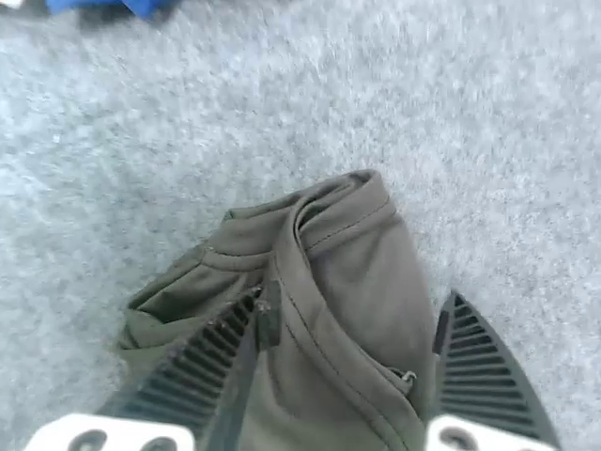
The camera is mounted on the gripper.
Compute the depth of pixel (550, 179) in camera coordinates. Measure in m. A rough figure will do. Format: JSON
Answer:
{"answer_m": 0.25}
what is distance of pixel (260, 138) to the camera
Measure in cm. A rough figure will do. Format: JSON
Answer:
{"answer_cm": 21}
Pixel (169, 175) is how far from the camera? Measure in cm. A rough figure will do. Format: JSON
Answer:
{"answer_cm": 21}
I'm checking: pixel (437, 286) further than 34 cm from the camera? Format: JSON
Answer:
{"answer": false}
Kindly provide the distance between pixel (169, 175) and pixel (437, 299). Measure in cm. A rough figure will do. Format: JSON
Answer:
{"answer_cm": 15}
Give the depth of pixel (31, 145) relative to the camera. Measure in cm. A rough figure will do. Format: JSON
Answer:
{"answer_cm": 20}
